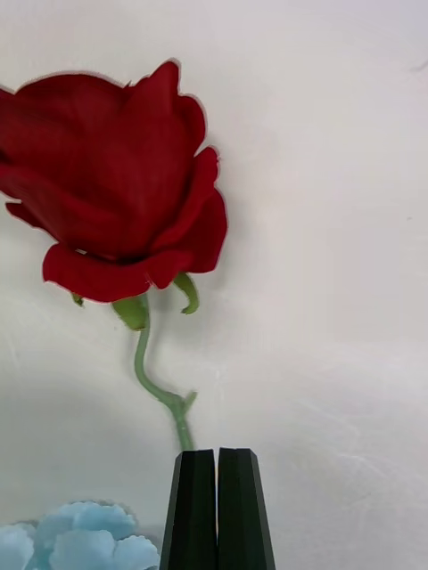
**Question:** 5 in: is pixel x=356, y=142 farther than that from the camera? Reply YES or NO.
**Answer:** YES.

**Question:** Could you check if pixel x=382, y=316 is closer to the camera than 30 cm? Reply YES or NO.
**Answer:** YES.

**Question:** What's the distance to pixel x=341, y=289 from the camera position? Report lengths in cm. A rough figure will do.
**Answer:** Around 16 cm.

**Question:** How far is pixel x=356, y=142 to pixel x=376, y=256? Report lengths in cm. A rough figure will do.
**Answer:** Around 5 cm.

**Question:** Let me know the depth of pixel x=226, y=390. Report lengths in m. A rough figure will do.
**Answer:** Around 0.17 m.

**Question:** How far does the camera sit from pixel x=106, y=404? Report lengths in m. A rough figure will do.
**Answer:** Around 0.17 m.

